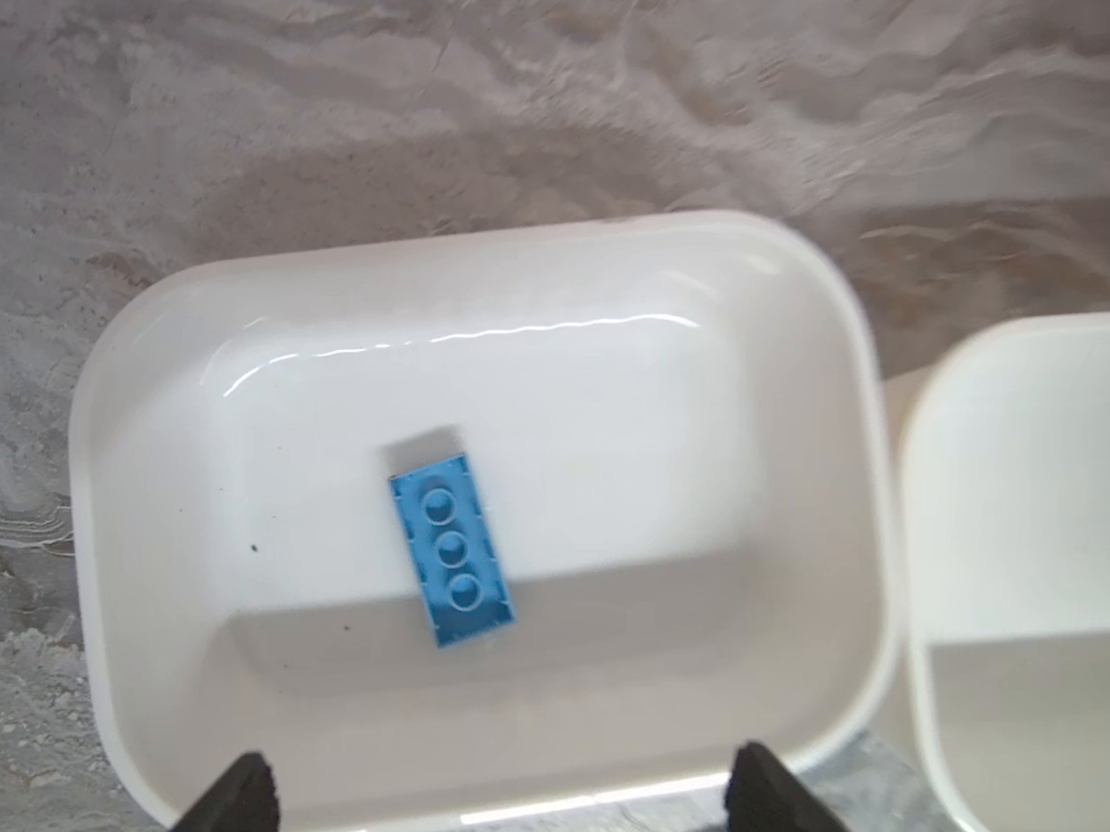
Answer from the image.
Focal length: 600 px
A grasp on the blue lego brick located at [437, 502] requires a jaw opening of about 3.0 cm.
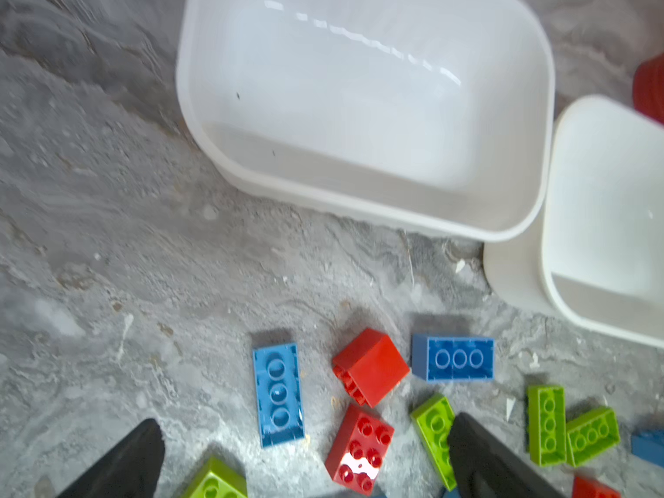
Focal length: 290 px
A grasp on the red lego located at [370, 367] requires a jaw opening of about 4.7 cm.
